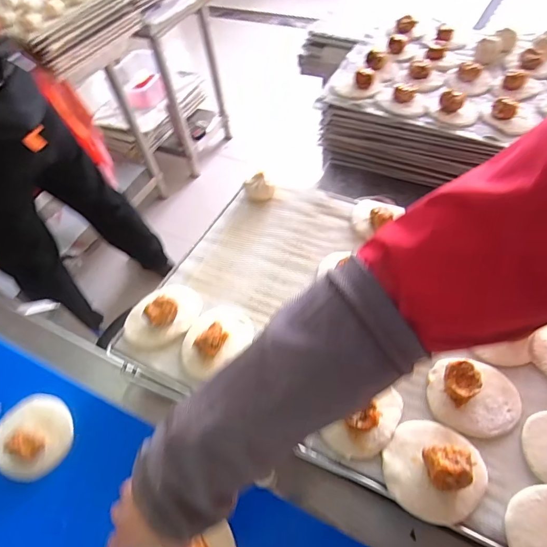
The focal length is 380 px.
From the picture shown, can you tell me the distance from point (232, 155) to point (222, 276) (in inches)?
71.54

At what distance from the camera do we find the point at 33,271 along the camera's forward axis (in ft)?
3.838

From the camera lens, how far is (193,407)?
0.298 m

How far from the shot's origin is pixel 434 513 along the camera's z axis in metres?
0.361

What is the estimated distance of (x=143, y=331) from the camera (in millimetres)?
522

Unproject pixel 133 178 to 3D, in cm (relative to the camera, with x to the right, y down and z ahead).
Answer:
(-67.6, -46.1, 191.4)

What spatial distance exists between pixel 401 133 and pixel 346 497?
0.635 m

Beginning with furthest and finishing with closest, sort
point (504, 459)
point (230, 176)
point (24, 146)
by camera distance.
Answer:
1. point (230, 176)
2. point (24, 146)
3. point (504, 459)

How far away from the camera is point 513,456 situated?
38.6 centimetres

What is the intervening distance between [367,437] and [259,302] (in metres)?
0.223

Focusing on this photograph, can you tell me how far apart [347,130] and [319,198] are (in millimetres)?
230

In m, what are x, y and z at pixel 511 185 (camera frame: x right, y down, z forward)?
(0.132, -0.049, 0.207)

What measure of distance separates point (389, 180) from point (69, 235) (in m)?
1.494

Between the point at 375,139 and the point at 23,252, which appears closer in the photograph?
the point at 375,139

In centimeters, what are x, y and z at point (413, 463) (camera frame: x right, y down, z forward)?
(14.5, 19.6, 38.6)

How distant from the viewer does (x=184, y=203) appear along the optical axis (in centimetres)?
199.7

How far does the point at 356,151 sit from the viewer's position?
82.5cm

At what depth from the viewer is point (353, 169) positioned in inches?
32.86

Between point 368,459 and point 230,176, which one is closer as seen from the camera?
point 368,459

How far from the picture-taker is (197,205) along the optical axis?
202.4 centimetres

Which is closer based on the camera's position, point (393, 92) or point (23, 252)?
point (393, 92)

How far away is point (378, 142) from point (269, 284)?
42.5cm

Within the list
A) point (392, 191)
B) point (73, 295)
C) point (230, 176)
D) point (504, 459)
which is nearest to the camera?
point (504, 459)
